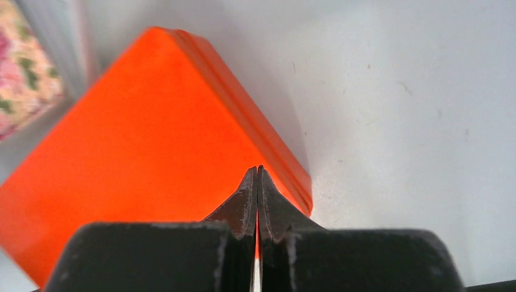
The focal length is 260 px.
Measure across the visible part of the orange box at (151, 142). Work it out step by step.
Actual size ≈ 26.4 cm
Endpoints: (7, 181), (260, 113)
Apparent size = √((260 - 7)² + (181 - 113)²) = 262 px
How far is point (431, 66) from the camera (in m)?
0.23
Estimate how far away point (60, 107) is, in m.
0.30
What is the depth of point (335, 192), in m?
0.28
